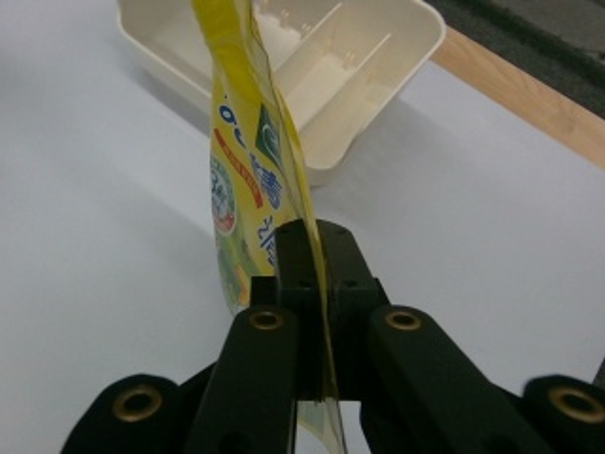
Prompt: Find the distance between the spot at pixel (184, 314) and the camera. A rough figure will do. Spell it out.
Response: thirty centimetres

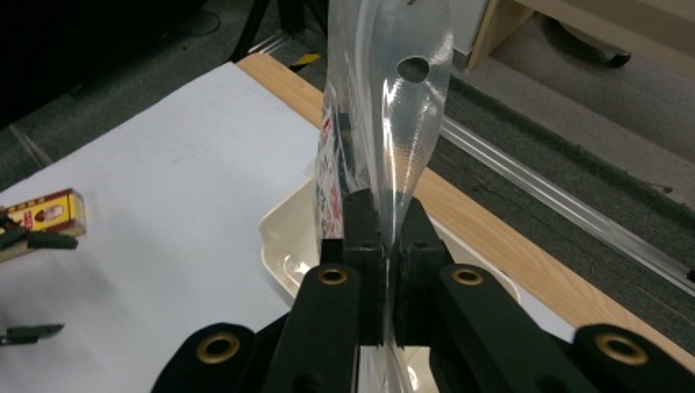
Prompt: Find the distance between the spot at pixel (120, 159) and the camera. A rough figure will do. Spell it out.
Response: fifty centimetres

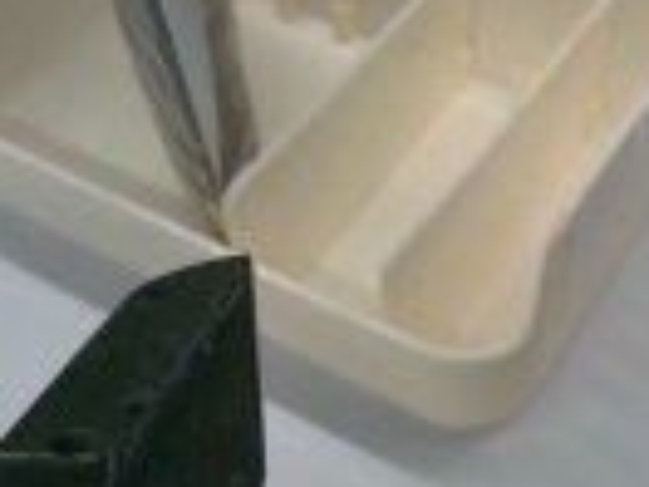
Prompt: Find the distance between the spot at pixel (223, 228) and the camera. A rough figure will do. Spell it out.
Response: twenty-nine centimetres

